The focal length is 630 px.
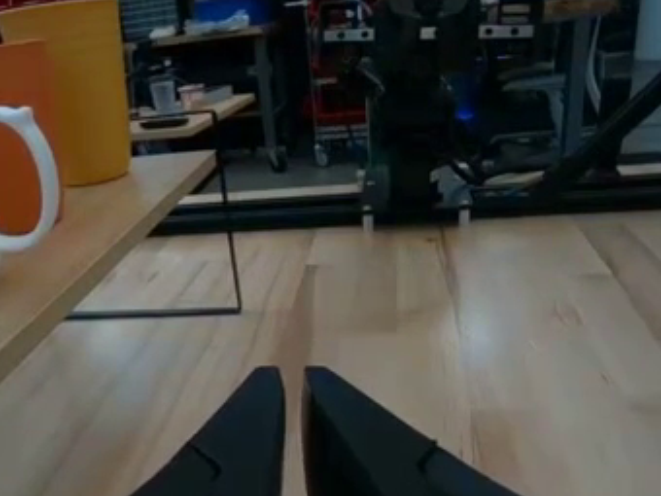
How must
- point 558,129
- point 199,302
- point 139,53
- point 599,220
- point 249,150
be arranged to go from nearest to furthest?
point 199,302 < point 599,220 < point 558,129 < point 139,53 < point 249,150

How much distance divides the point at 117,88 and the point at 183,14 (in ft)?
13.024

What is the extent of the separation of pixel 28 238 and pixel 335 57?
432mm

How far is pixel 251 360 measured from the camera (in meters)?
0.490

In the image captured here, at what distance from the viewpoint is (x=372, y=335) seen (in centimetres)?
51.5

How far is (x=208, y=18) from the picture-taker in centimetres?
403.3

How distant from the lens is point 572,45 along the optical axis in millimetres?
2316

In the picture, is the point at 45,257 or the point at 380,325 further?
the point at 380,325

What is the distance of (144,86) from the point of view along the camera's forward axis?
2288mm

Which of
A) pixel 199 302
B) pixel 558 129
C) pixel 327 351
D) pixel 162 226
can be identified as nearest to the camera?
pixel 327 351

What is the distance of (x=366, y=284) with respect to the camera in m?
0.606

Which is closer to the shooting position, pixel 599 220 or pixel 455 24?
pixel 455 24

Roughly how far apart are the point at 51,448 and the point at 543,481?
30.7 centimetres

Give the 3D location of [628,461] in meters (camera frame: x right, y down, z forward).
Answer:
(0.162, 0.118, 0.361)

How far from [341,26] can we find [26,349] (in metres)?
0.437

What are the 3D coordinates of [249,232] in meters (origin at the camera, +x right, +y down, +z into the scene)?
(-0.102, -0.019, 0.779)

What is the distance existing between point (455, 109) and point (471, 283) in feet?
0.719

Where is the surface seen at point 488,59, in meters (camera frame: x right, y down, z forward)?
(0.131, -0.159, 0.568)

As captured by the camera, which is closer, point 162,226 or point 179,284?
point 179,284

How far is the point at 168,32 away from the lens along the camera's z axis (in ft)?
13.031

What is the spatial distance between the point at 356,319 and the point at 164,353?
0.165m

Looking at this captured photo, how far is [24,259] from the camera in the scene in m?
0.309

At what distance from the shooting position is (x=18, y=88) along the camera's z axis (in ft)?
1.067
